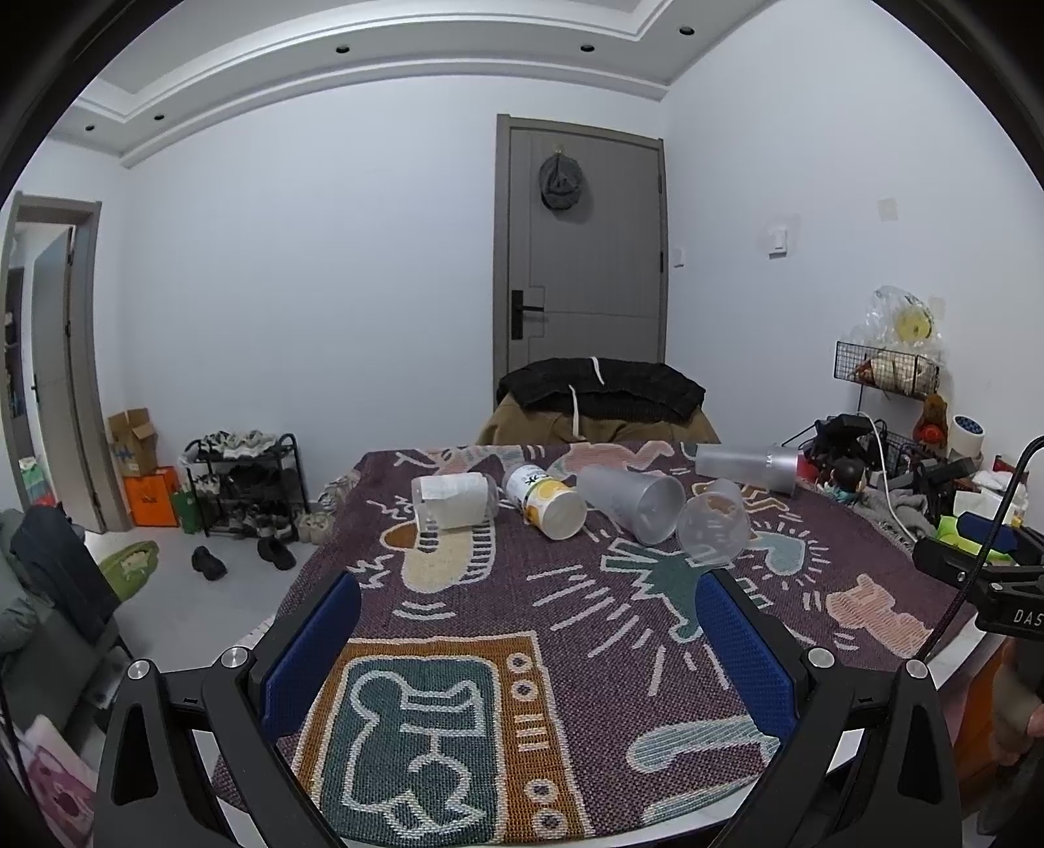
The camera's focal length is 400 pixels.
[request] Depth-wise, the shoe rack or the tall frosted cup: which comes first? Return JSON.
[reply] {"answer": "tall frosted cup"}
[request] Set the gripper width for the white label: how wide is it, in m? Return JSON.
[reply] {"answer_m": 0.082}
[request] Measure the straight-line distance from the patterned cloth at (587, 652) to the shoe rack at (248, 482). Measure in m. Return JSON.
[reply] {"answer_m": 1.943}
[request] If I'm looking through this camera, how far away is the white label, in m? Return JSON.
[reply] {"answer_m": 0.488}
